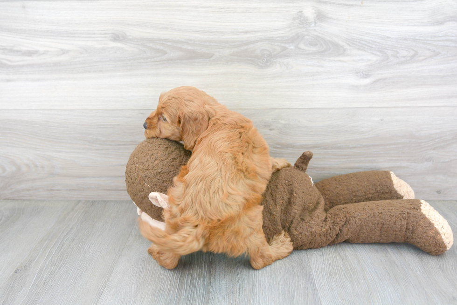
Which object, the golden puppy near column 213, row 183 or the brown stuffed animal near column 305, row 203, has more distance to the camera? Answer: Farther: the brown stuffed animal
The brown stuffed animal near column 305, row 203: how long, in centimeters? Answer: It comes to about 63.7 centimeters.
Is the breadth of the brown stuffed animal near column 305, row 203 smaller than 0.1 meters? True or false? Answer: False
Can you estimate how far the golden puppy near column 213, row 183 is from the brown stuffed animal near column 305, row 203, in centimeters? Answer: The distance is about 23.1 centimeters.
